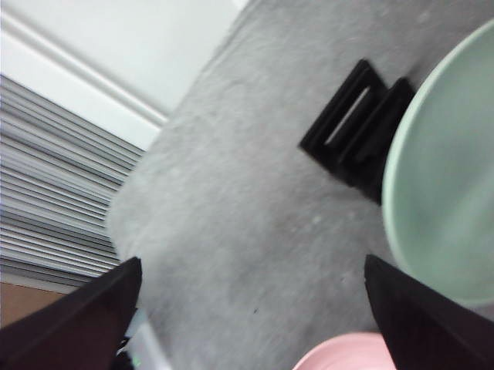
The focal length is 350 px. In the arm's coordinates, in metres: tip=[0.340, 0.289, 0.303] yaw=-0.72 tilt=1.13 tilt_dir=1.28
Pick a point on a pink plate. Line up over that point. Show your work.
Pink plate: at (356, 351)
Where the gripper would land: (461, 356)
Offset right in the image ≈ -0.082 m
Offset up in the image ≈ 0.008 m
Image right, in the arm's axes = (cos(yaw), sin(yaw)) = (cos(-0.72), sin(-0.72)) = (0.752, -0.659)
Image up, in the arm's axes = (-sin(yaw), cos(yaw)) = (0.659, 0.752)
Move = offset right × image right + offset up × image up = -0.082 × (0.752, -0.659) + 0.008 × (0.659, 0.752) = (-0.056, 0.060) m
Goal = tip + move = (0.340, 0.289) + (-0.056, 0.060) = (0.284, 0.349) m
Length of the move = √((-0.056)² + 0.060²) = 0.082 m
Lined up to begin with (within 0.02 m)? 0.082 ≥ 0.02, so no
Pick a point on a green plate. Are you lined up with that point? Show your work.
Green plate: at (438, 183)
Where the gripper would land: (461, 356)
Offset right in the image ≈ 0.044 m, ignoring height (the point only appears left of the landing spot because of the viewpoint)
Offset up in the image ≈ 0.089 m
Image right, in the arm's axes = (cos(yaw), sin(yaw)) = (cos(-0.72), sin(-0.72)) = (0.752, -0.659)
Image up, in the arm's axes = (-sin(yaw), cos(yaw)) = (0.659, 0.752)
Move = offset right × image right + offset up × image up = 0.044 × (0.752, -0.659) + 0.089 × (0.659, 0.752) = (0.092, 0.038) m
Goal = tip + move = (0.340, 0.289) + (0.092, 0.038) = (0.432, 0.327) m
Length of the move = √(0.092² + 0.038²) = 0.100 m
Lined up (within 0.02 m)? 0.100 ≥ 0.02, so no
